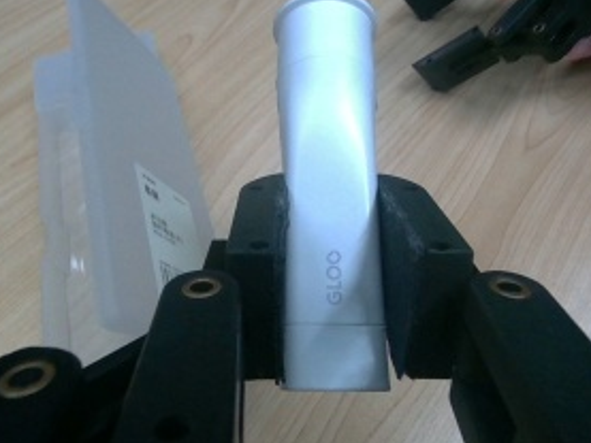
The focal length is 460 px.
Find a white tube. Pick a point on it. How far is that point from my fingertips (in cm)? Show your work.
Where the fingertips would meet: pixel (327, 227), depth ≈ 11.2 cm
White tube: pixel (333, 333), depth ≈ 9.0 cm
Ahead = object depth - fingertip depth = 9.0 - 11.2 = -2.2 cm
Right of the fingertips ≈ -0.1 cm
Down from the fingertips ≈ 2.0 cm
Distance = √(ahead² + right² + down²) = √((-2.2)² + (-0.1)² + 2.0²) = 3.0 cm
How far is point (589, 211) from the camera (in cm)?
21.8
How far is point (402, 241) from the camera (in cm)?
8.5
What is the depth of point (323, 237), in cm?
9.6
